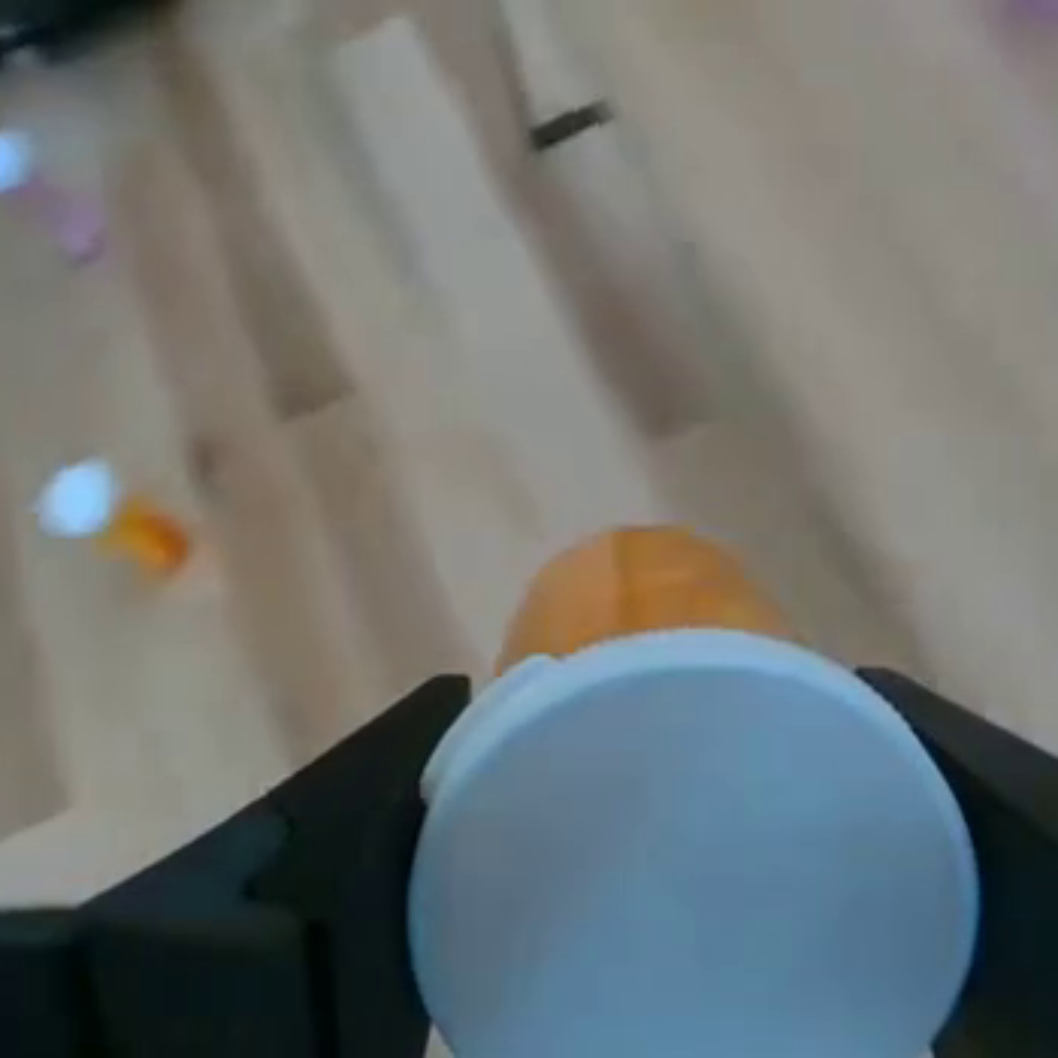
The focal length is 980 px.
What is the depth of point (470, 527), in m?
0.39
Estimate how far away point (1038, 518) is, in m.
0.21
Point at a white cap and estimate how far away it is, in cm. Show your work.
Pixel: (77, 503)
Edges: (40, 498), (119, 498)
Size in pixels = 119 - 40 = 79 px
Real size ≈ 3.1 cm
Distance from the camera = focal length · real size / size in pixels = 980 · 3.1 / 79 = 38.5 cm
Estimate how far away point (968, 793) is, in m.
0.08
